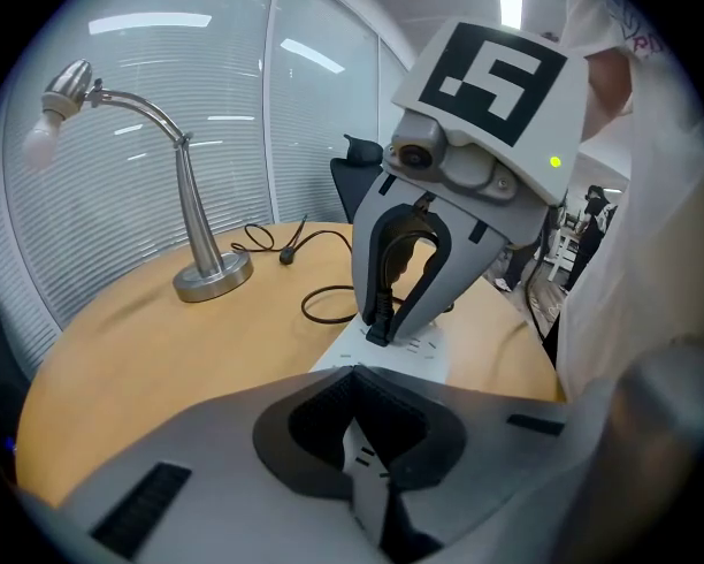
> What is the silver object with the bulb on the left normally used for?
Giving light
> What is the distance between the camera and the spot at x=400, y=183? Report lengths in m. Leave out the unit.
0.105
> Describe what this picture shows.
Two grey grippers are working at a white power strip on a round wooden table, with a metal desk lamp and a black cable nearby and an office in the background.
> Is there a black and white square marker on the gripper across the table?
Yes, a black and white square marker is on top of that gripper.
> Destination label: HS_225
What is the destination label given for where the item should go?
HS_225
